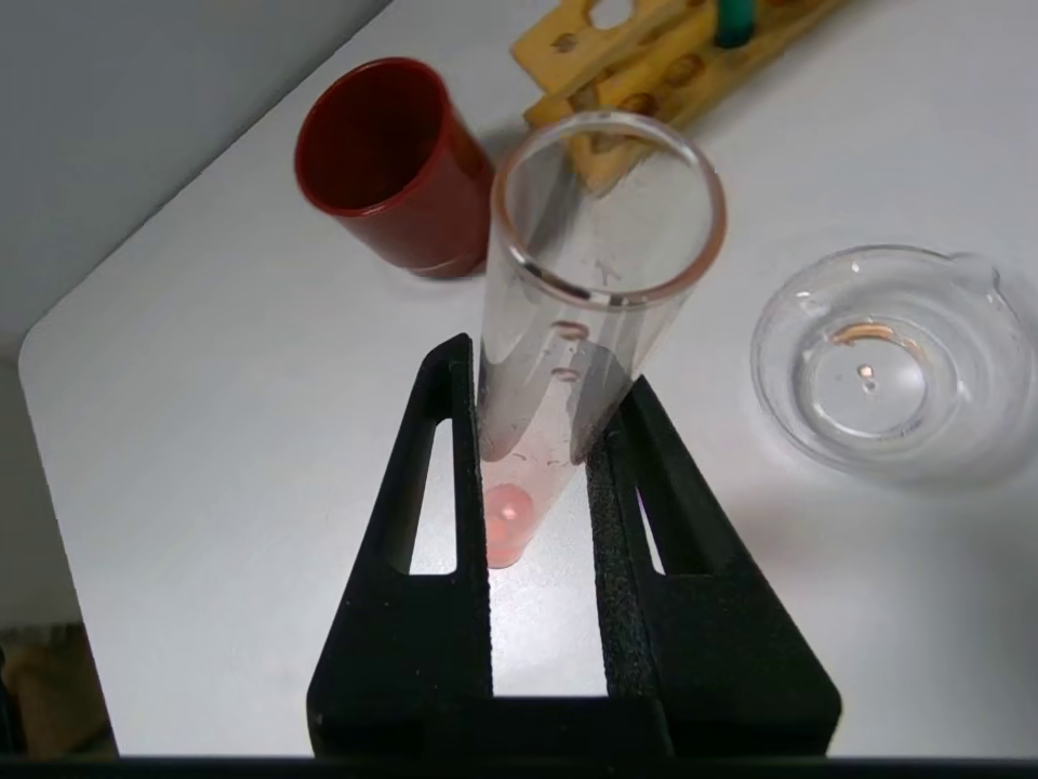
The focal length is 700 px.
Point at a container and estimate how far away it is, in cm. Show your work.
Pixel: (970, 433)
Opposite edges: (903, 246), (903, 482)
Size in pixels = 482 - 246 = 236 px
Real size ≈ 9.9 cm
Depth = focal length * real size / size in pixels = 700 * 9.9 / 236 = 29.4 cm
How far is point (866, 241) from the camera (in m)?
0.306
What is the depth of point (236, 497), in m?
0.411
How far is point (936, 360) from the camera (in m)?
0.277
